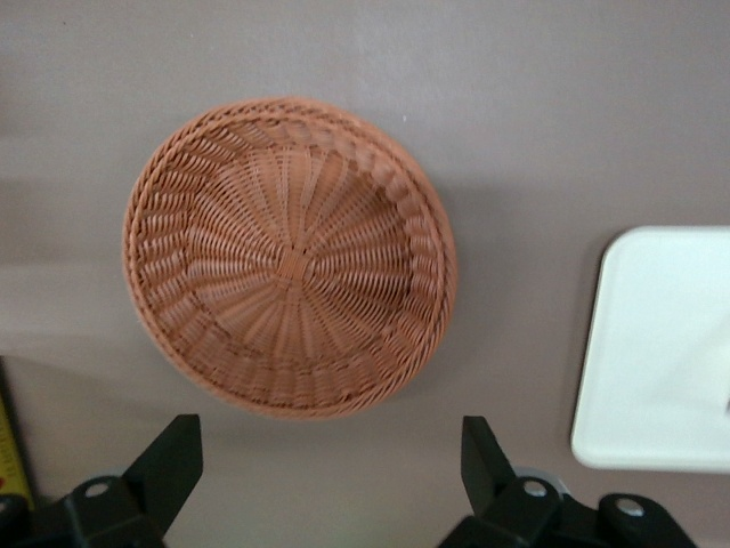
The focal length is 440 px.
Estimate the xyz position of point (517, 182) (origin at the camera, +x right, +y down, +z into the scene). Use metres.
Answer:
(0.134, -0.088, 0.396)

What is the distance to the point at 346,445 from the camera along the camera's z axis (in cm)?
50.7

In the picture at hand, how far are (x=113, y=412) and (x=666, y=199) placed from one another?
621 mm

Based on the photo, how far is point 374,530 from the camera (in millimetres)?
548

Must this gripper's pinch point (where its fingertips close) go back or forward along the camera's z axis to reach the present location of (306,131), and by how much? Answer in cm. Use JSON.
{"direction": "forward", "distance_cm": 19.4}

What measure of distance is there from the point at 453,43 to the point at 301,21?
127mm

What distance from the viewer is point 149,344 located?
479 millimetres

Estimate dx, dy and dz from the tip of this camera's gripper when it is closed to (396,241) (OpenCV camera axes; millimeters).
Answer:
(38, -88, 244)

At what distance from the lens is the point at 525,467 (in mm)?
500

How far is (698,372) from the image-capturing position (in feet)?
1.461

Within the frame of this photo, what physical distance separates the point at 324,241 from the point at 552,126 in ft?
0.734

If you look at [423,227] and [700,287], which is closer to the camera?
[423,227]

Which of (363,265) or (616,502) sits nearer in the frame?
(616,502)

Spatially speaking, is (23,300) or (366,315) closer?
(366,315)

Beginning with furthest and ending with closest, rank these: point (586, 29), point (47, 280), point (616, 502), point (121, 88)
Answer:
1. point (47, 280)
2. point (121, 88)
3. point (586, 29)
4. point (616, 502)

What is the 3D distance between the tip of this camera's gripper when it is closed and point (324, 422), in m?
0.354

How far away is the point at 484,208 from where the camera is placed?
1.332 feet

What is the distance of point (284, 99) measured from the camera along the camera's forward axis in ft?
1.090

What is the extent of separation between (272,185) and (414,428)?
11.88 inches

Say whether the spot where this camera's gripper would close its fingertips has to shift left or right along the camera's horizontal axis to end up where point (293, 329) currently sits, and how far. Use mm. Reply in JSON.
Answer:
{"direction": "left", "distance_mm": 63}

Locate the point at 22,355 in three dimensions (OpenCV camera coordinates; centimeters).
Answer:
(-39.0, 8.5, 49.5)

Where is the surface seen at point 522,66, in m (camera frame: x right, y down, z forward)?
(0.129, -0.177, 0.365)

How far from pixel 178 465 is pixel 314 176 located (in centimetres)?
30.0

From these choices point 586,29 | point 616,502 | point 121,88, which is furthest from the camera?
point 121,88

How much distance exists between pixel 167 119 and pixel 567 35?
35.0cm

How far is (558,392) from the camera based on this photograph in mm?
466

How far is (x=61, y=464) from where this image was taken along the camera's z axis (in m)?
0.547
